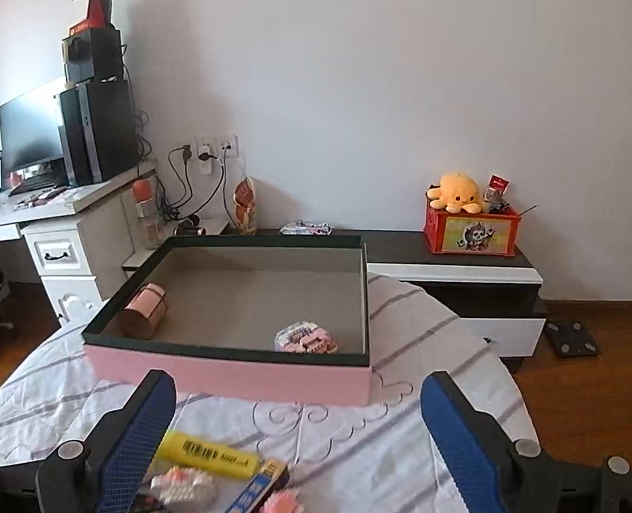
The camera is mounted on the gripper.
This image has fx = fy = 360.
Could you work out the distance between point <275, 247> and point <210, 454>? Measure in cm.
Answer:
Approximately 30.5 centimetres.
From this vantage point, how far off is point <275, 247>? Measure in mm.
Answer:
Approximately 497 millimetres.
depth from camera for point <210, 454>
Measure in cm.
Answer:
Approximately 24.1 centimetres.
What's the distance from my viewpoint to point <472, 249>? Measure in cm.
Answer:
Approximately 122.1 centimetres.
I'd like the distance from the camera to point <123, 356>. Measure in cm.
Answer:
Approximately 30.2 centimetres.
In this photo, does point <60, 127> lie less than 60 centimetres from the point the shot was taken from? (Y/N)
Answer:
N.
